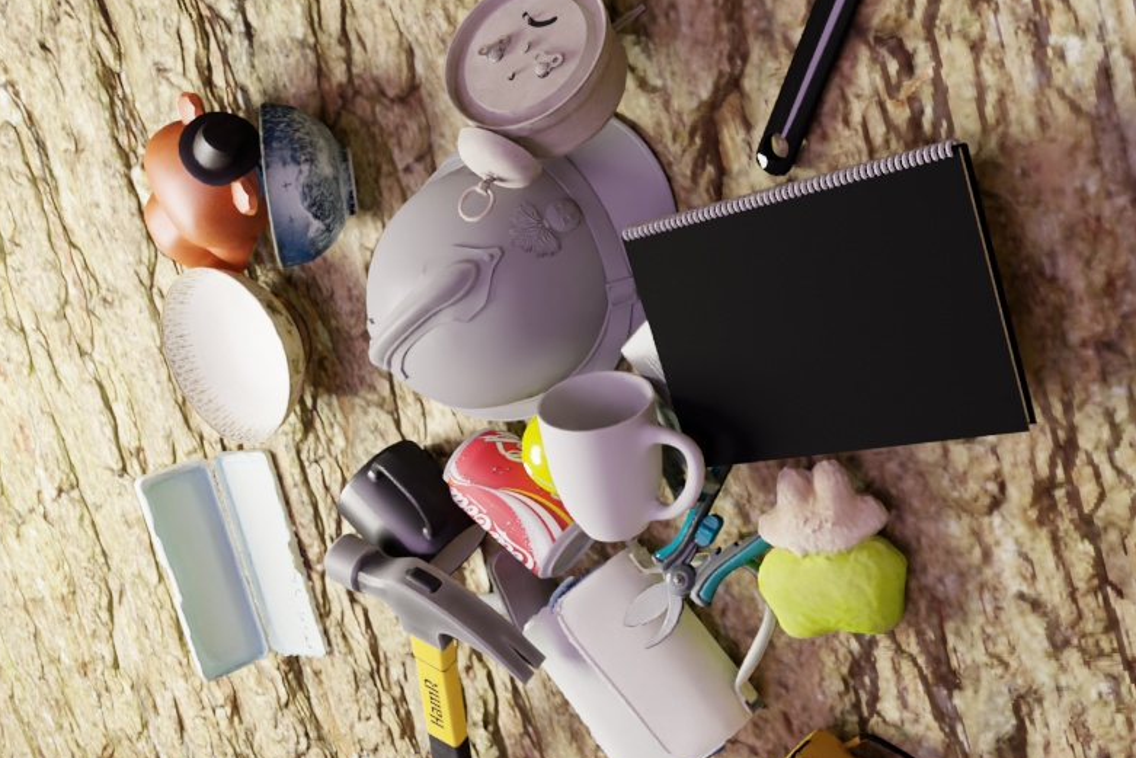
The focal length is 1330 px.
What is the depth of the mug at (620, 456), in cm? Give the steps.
Opposite edges: (567, 378), (641, 534)
Actual span ~ 10.4 cm
Span in the image = sqrt((641 - 567)**2 + (534 - 378)**2) = 173 px
Depth = focal length * actual span / span in the image = 1330 * 10.4 / 173 = 80.0 cm
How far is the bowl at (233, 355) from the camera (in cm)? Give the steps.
Opposite edges: (233, 273), (233, 442)
Actual span ~ 13.3 cm
Span in the image = 442 - 273 = 169 px
Depth = focal length * actual span / span in the image = 1330 * 13.3 / 169 = 104.7 cm
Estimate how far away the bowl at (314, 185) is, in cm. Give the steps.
Opposite edges: (269, 102), (295, 267)
Actual span ~ 11.8 cm
Span in the image = sqrt((295 - 269)**2 + (267 - 102)**2) = 167 px
Depth = focal length * actual span / span in the image = 1330 * 11.8 / 167 = 94.0 cm
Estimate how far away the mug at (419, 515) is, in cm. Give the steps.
Opposite edges: (364, 463), (463, 562)
Actual span ~ 10.3 cm
Span in the image = sqrt((463 - 364)**2 + (562 - 463)**2) = 140 px
Depth = focal length * actual span / span in the image = 1330 * 10.3 / 140 = 97.9 cm
